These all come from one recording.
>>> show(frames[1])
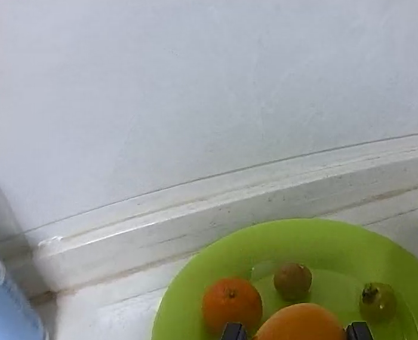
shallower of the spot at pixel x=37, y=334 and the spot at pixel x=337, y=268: the spot at pixel x=37, y=334
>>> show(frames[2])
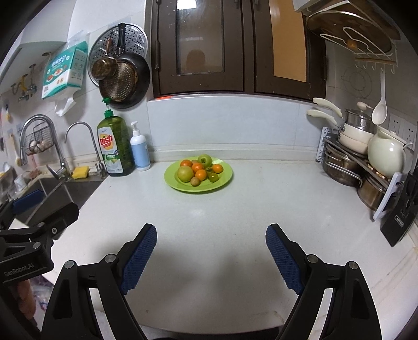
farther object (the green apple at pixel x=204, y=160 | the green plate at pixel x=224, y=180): the green apple
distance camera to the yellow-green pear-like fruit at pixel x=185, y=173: 0.482 metres
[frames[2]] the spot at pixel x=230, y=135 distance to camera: 0.609 metres
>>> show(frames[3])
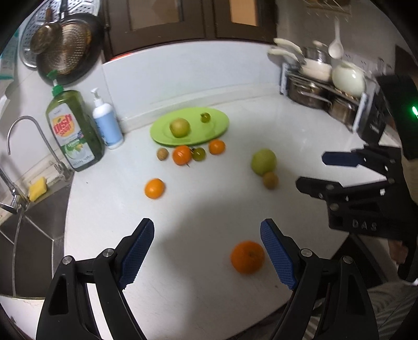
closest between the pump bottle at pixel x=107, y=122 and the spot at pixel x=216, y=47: the pump bottle at pixel x=107, y=122
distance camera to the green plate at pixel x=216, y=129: 0.405 metres
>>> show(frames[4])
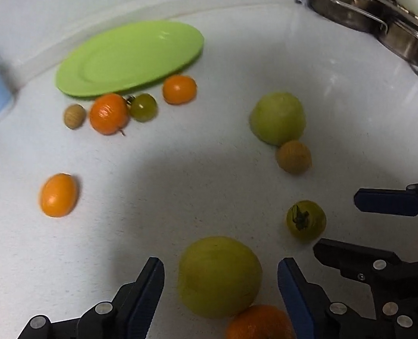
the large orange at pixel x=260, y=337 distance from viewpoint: 0.103 metres
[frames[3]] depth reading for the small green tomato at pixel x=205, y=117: 0.441 metres
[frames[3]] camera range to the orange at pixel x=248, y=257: 0.164 metres
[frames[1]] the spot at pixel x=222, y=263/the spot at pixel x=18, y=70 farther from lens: the spot at pixel x=222, y=263
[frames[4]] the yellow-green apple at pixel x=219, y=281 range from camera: 0.111 metres
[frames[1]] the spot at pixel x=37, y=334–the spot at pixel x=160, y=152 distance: 0.169 metres
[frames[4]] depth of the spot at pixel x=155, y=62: 0.304 metres
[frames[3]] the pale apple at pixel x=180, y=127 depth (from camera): 0.381 metres
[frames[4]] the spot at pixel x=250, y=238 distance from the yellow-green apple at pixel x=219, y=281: 0.066 metres
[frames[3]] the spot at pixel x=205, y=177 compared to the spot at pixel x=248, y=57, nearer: the spot at pixel x=205, y=177
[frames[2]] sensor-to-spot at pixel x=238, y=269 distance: 0.261 metres
